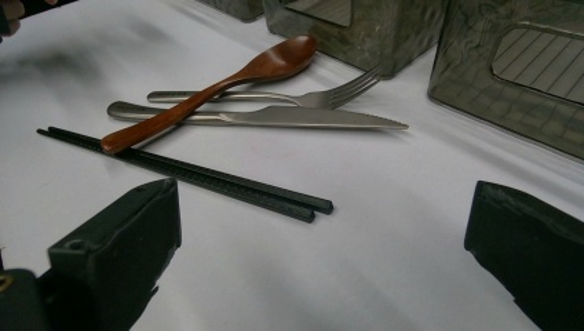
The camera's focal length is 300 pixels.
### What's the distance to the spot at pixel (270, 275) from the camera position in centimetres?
Approx. 14.2 cm

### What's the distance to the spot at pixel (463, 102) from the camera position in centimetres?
Approx. 18.9 cm

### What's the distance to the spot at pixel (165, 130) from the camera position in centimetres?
Approx. 22.3 cm

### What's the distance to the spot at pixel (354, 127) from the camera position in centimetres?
Approx. 19.1 cm

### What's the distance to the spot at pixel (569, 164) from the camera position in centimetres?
Approx. 15.6 cm

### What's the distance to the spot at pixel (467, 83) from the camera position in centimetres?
Approx. 17.9 cm

